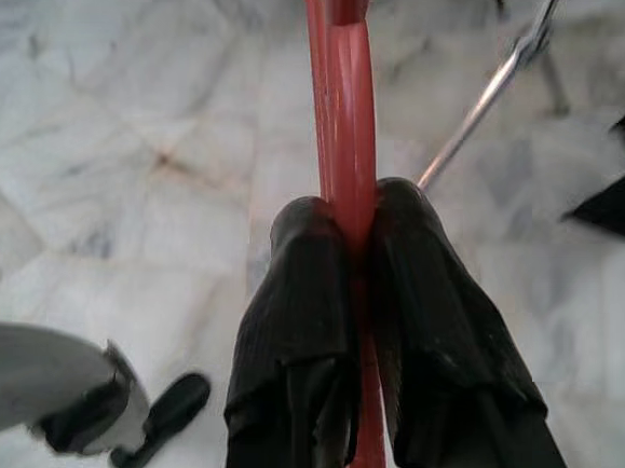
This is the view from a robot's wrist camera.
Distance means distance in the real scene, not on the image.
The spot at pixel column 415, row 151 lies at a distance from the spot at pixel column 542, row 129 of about 0.281 meters.
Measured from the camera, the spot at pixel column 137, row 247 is 0.884 meters away.
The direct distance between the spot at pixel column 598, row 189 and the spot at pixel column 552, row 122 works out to 0.175 meters.
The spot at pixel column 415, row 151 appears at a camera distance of 0.912 meters.
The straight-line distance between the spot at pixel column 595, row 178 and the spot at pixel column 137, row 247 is 0.942 meters.
